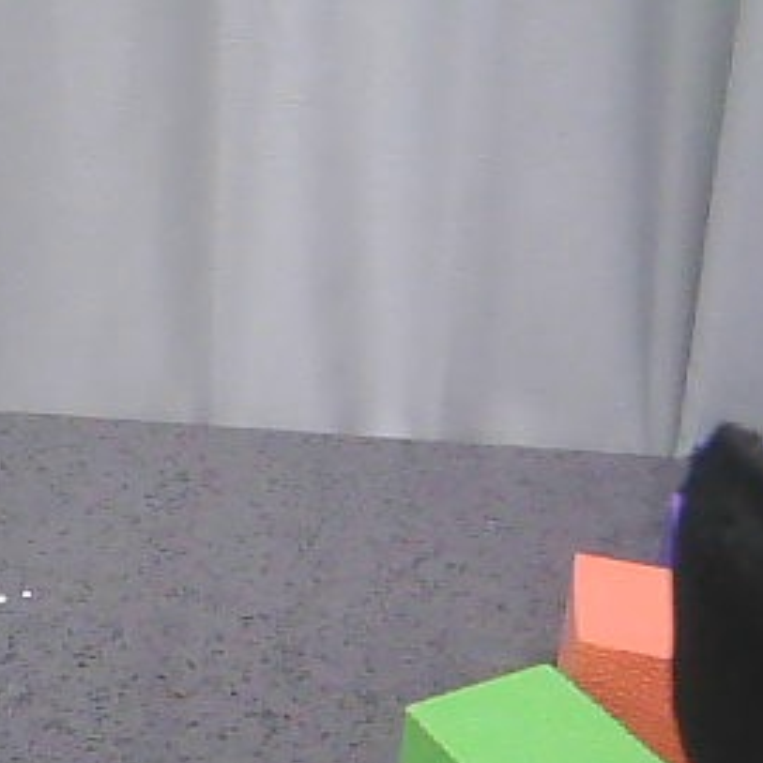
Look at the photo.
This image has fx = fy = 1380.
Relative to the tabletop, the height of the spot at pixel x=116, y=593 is 0.0 inches.
